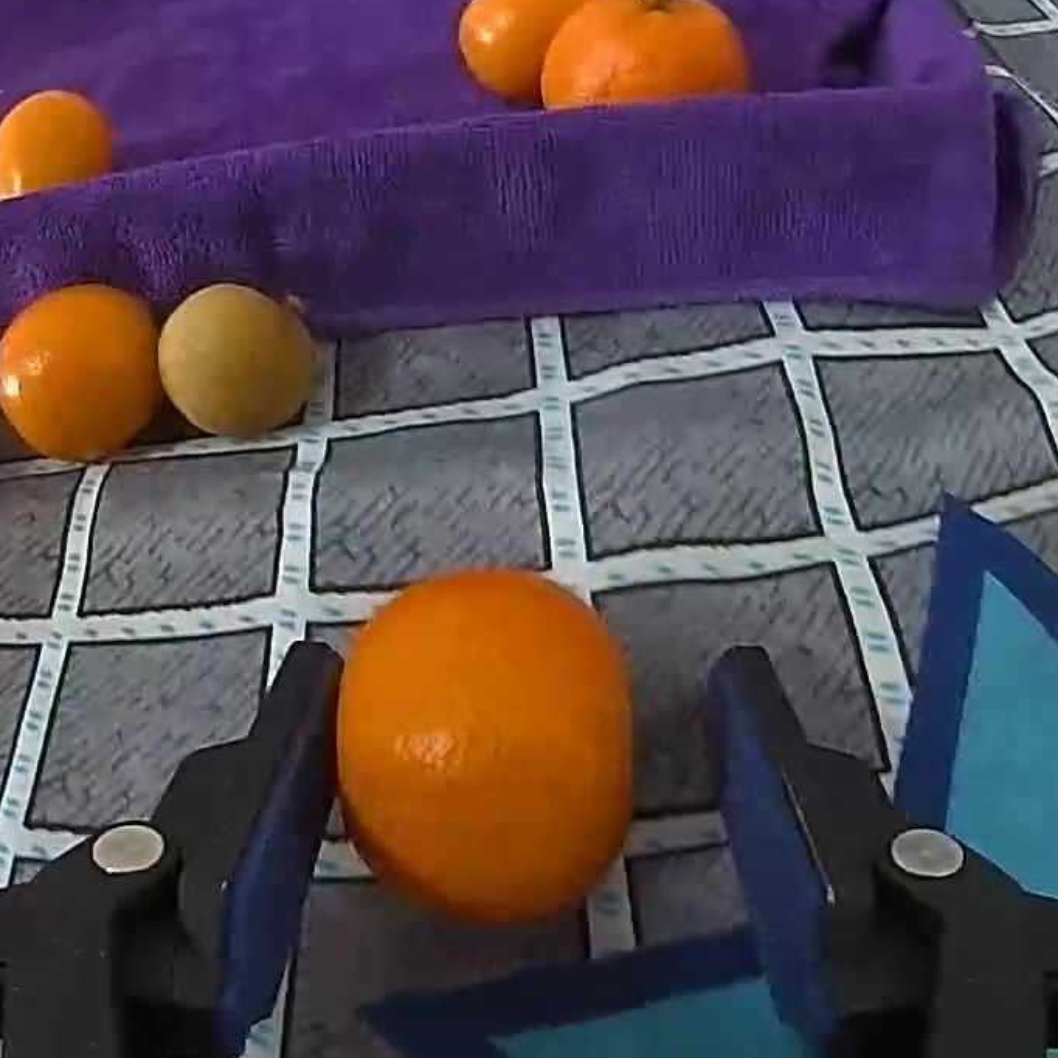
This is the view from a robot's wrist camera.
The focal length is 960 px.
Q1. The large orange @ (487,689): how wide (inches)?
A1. 1.2 in

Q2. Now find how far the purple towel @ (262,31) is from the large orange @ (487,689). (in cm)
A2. 24.0 cm

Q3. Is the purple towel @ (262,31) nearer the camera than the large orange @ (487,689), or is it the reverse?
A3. The large orange

